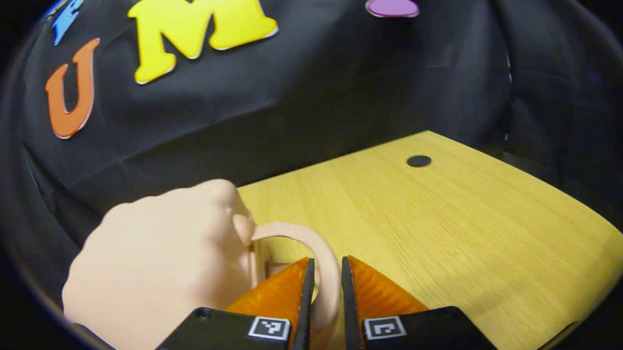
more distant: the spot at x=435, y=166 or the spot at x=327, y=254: The spot at x=435, y=166
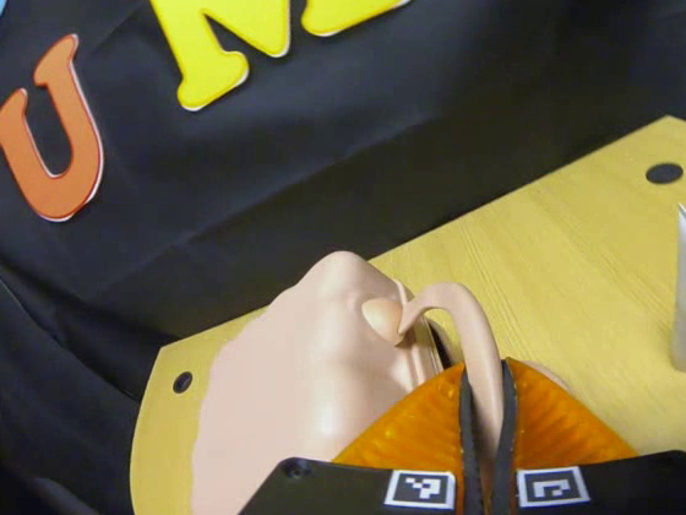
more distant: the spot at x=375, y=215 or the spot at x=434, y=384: The spot at x=375, y=215
